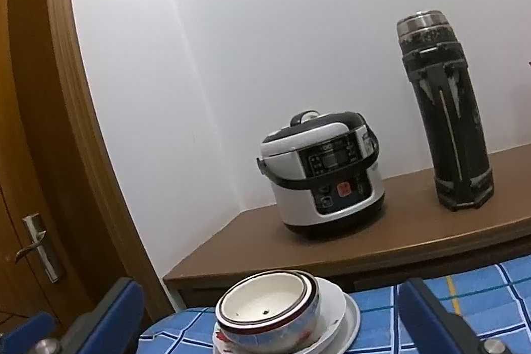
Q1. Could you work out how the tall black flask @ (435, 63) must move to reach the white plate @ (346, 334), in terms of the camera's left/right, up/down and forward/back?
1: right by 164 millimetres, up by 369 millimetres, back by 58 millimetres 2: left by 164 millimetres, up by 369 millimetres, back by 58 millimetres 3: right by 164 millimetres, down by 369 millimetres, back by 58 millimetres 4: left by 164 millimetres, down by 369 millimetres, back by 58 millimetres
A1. 4: left by 164 millimetres, down by 369 millimetres, back by 58 millimetres

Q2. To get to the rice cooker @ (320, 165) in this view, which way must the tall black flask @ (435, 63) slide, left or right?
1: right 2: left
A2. 2: left

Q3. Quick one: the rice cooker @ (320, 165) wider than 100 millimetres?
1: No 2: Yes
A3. 2: Yes

